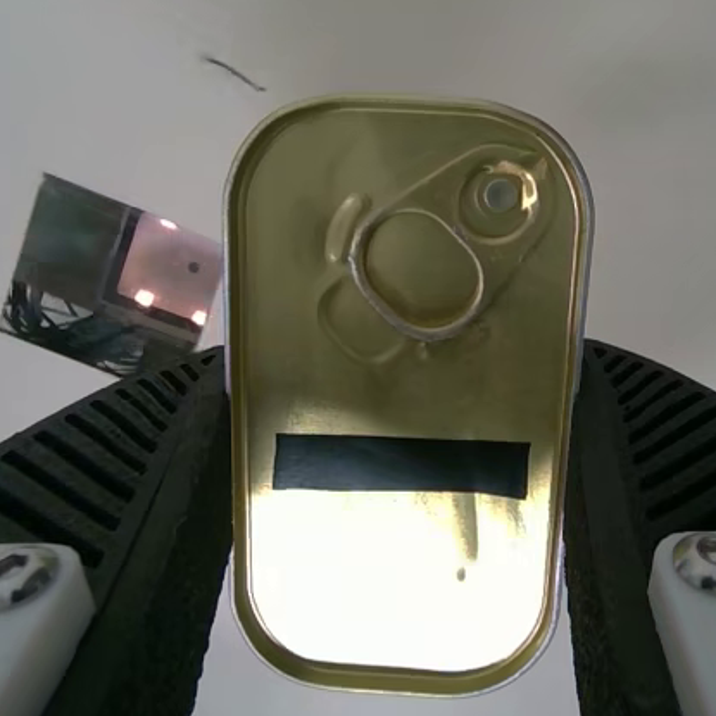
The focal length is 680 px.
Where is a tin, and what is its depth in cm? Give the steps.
Position in the image: (408, 552)
Opposite edges: (408, 99), (408, 694)
Span in the image = 694 - 99 = 595 px
Actual span: about 9.4 cm
Distance from the camera = focal length * actual span / span in the image = 680 * 9.4 / 595 = 10.7 cm
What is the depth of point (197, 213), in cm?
23.3
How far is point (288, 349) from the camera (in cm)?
10.3
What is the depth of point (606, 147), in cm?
22.4
